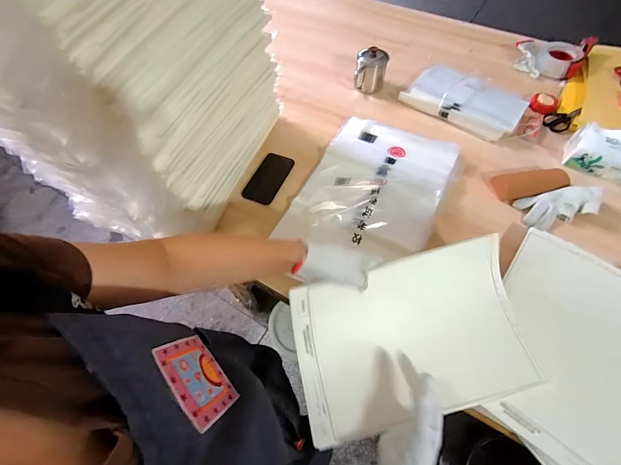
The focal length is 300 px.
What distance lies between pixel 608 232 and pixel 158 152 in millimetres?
879

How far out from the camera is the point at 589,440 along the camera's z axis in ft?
1.491

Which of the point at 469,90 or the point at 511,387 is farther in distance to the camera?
the point at 469,90

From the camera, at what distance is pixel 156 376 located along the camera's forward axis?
0.826 ft

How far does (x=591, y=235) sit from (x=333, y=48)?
91.0 cm

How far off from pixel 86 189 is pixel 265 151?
1.310 ft

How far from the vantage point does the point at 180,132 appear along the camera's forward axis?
46.8 cm

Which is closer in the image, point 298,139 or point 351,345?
point 351,345

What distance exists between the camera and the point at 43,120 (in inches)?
12.40

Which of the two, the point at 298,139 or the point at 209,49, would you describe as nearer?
the point at 209,49

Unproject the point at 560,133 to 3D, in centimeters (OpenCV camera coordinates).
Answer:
(65.2, -25.8, 79.5)

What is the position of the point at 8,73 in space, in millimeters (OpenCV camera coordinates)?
(-265, -140, 266)

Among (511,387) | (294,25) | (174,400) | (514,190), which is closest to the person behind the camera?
(174,400)

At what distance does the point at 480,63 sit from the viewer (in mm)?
957

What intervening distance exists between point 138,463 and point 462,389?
45.4 centimetres

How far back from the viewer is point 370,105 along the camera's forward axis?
2.873ft

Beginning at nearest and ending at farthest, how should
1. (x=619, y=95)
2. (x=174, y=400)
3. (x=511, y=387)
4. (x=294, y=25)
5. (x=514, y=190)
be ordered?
(x=174, y=400) < (x=511, y=387) < (x=514, y=190) < (x=619, y=95) < (x=294, y=25)

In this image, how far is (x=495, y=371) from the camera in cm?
48.2

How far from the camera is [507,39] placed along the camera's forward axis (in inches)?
38.78

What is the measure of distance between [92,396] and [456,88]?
964 millimetres

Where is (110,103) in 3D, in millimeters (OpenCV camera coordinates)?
(-240, -155, 365)

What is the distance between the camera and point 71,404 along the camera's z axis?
190 mm

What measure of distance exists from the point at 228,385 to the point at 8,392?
7.35 inches
